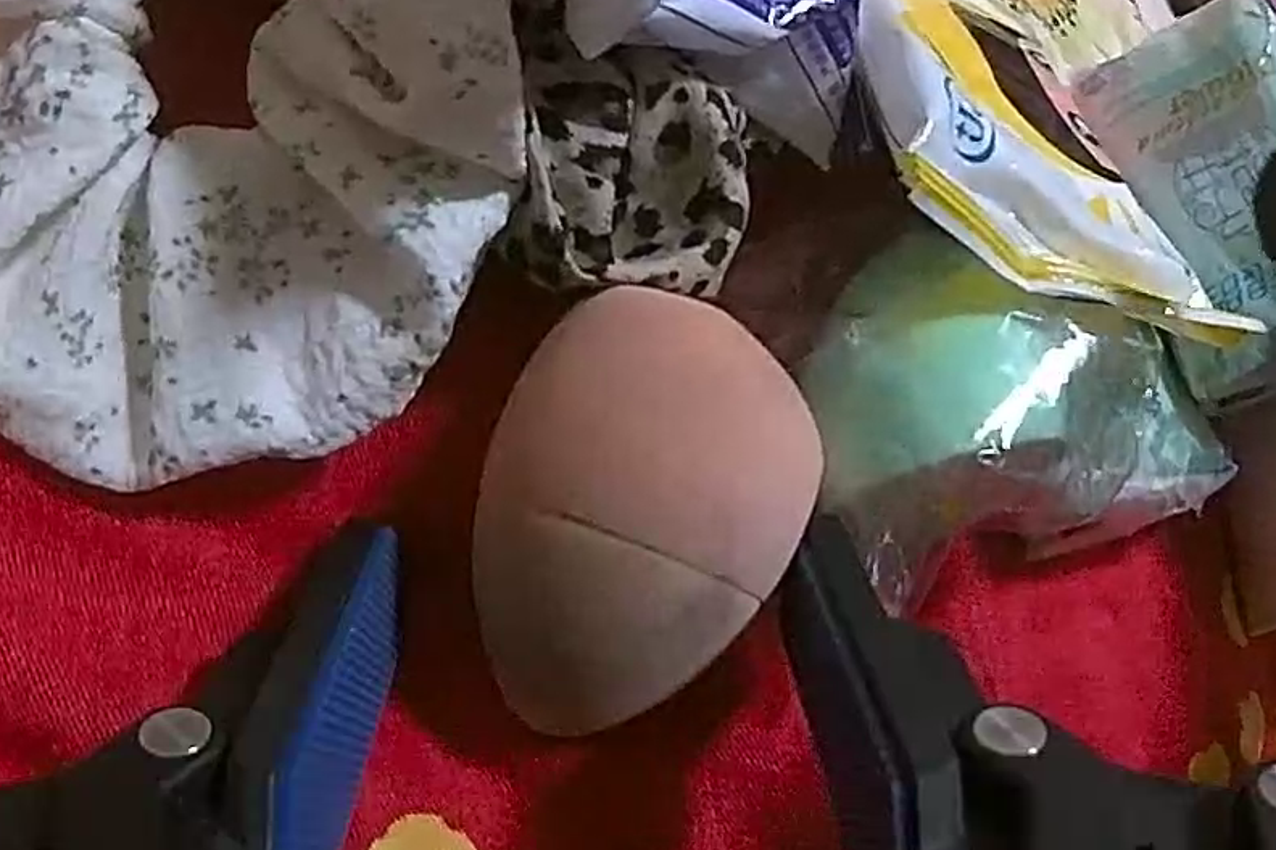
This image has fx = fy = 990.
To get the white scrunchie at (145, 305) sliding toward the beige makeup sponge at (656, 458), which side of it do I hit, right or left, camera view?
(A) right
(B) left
B

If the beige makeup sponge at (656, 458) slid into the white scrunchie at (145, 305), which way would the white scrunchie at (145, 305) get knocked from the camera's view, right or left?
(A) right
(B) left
B

